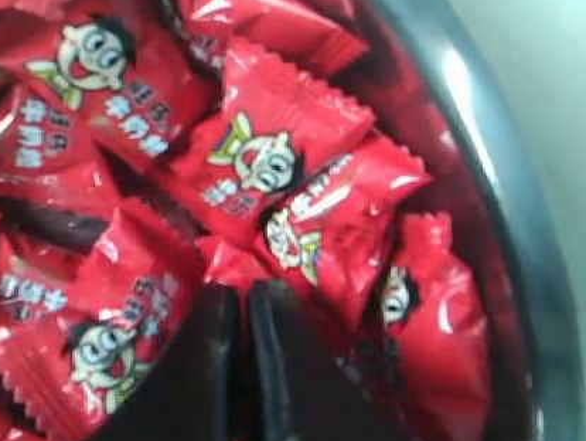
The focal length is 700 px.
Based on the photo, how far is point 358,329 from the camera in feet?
0.419

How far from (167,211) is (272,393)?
57 millimetres

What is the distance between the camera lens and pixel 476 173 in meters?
0.104

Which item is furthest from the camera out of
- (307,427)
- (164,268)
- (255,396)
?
(164,268)

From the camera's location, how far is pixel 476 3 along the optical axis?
130 mm

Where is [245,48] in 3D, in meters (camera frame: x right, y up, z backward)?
(-0.008, 0.029, -0.115)

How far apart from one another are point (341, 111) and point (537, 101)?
4.3cm

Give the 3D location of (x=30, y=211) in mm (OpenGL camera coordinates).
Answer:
(-52, 2, -136)

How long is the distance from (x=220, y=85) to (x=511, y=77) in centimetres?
5.5

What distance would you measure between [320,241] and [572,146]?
0.053 meters

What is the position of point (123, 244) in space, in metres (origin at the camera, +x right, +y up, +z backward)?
(-0.030, -0.004, -0.121)

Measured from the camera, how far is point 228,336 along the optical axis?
0.097m

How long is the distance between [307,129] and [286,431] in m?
0.055

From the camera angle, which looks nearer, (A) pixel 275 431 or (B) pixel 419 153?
(A) pixel 275 431

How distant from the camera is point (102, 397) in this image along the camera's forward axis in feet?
0.388

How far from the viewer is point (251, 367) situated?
0.107 meters

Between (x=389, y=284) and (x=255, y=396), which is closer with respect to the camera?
(x=255, y=396)

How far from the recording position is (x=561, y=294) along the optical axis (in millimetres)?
107

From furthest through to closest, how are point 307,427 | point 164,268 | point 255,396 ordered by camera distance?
point 164,268
point 255,396
point 307,427

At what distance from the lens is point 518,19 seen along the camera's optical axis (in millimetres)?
131

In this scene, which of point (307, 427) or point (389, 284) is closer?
point (307, 427)

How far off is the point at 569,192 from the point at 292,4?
0.224 feet

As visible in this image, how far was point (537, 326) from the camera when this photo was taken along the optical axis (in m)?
0.108
